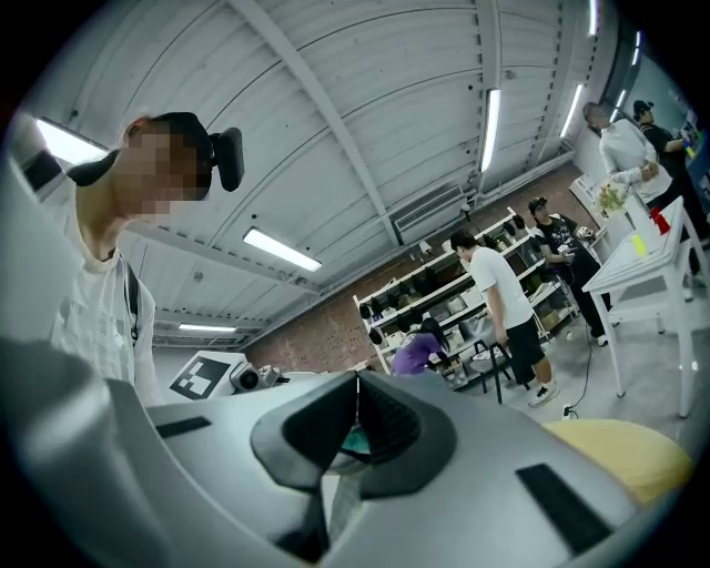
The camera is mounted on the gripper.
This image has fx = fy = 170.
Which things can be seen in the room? People, shelves, a white table, flowers, ceiling lights, a brick wall
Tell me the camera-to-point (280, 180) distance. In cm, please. 150
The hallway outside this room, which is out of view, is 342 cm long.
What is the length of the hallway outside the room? 342 cm
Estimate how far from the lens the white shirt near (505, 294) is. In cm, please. 102
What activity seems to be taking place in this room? People seem to be working with or testing hand-held gripper equipment in a workshop.
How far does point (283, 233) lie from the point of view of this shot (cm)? 218
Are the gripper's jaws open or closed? Closed or nearly closed, tips together
